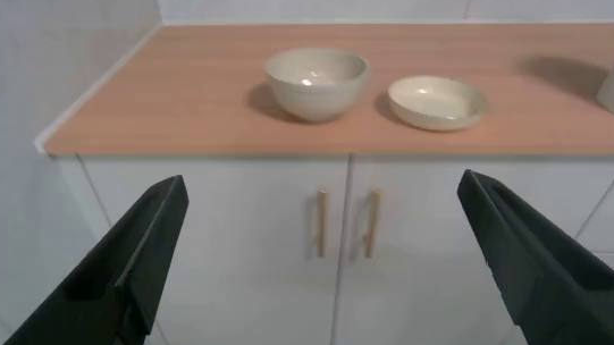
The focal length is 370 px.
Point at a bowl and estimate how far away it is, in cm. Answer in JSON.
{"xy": [317, 76], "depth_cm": 56.8}
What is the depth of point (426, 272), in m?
0.68
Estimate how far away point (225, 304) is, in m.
0.75
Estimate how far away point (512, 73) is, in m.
0.69
